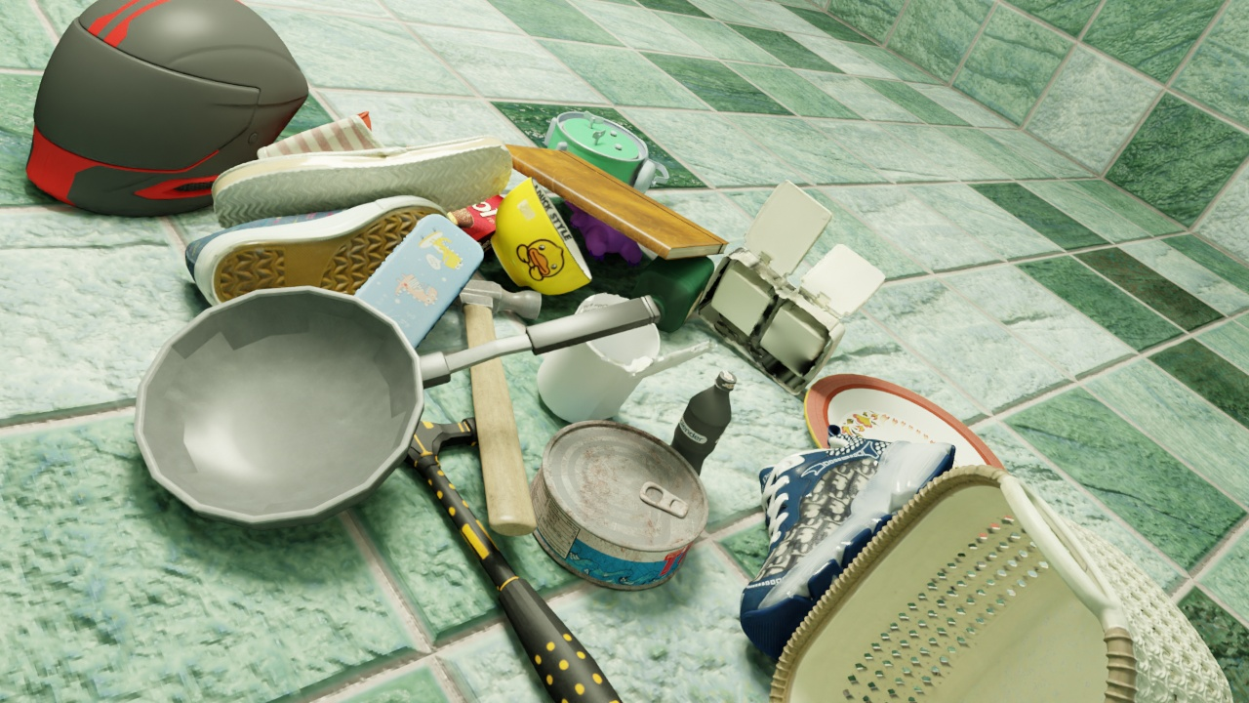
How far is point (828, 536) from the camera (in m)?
0.655
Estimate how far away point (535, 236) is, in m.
0.850
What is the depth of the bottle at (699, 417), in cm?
71.9
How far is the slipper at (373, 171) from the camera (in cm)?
80.4
